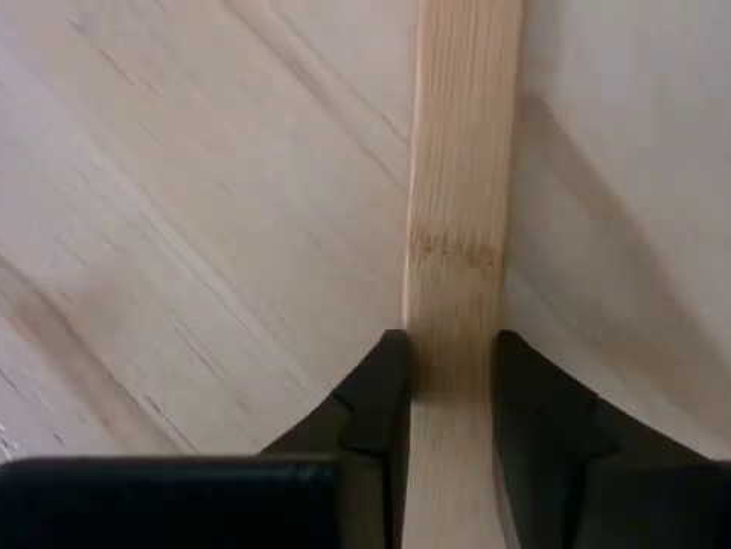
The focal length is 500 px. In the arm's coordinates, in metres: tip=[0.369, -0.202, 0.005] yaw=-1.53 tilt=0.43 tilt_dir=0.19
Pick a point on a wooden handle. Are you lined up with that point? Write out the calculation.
Wooden handle: at (456, 229)
Where the gripper would land: (455, 365)
Gap right in the picture ≈ 0.000 m
Gap up in the picture ≈ 0.028 m
Picture right, in the arm's axes = (cos(yaw), sin(yaw)) = (cos(-1.53), sin(-1.53)) = (0.041, -0.999)
Picture up, in the arm's axes = (-sin(yaw), cos(yaw)) = (0.999, 0.041)
Move = gap right × picture right + gap up × picture up = 0.000 × (0.041, -0.999) + 0.028 × (0.999, 0.041) = (0.028, 0.001) m
New position = tip + move = (0.369, -0.202) + (0.028, 0.001) = (0.397, -0.201) m
Length of the move = √(0.028² + 0.001²) = 0.028 m
Lined up (within 0.02 m)? 0.028 ≥ 0.02, so no
